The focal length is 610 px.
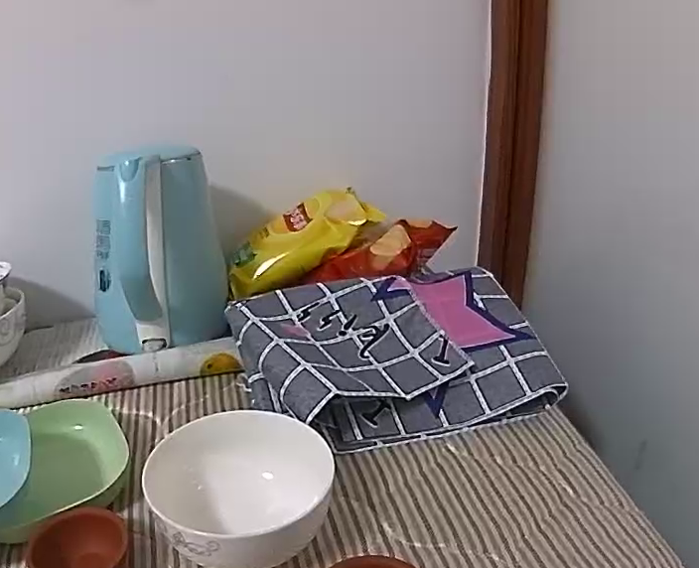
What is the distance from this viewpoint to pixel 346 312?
22.14 inches

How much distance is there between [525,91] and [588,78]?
0.107 m

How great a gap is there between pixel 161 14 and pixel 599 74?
1.561ft

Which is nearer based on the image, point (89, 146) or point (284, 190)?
point (89, 146)

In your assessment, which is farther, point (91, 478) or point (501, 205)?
point (501, 205)

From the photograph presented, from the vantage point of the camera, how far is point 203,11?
644mm

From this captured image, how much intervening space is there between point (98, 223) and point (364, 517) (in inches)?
15.30

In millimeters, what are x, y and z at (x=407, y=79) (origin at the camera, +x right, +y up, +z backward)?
(69, 258, -733)

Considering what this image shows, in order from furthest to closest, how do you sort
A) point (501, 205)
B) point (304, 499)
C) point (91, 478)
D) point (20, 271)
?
point (501, 205), point (20, 271), point (91, 478), point (304, 499)

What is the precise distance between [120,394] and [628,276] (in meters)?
0.518

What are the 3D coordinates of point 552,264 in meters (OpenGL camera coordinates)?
(0.250, 0.032, -0.738)

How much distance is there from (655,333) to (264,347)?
1.233 feet

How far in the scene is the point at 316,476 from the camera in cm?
37.6

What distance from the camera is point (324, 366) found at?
0.483 m

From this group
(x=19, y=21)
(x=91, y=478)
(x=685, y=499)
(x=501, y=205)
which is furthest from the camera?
(x=501, y=205)

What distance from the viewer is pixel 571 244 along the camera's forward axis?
2.279 feet

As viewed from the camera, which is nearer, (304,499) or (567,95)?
(304,499)

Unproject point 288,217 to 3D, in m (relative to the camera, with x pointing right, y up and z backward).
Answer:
(-0.069, 0.077, -0.700)

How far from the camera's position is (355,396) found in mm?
453

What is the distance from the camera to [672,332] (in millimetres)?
528

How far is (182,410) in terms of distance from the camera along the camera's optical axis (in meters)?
0.521

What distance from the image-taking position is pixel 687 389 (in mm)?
508

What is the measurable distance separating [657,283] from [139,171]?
1.598ft
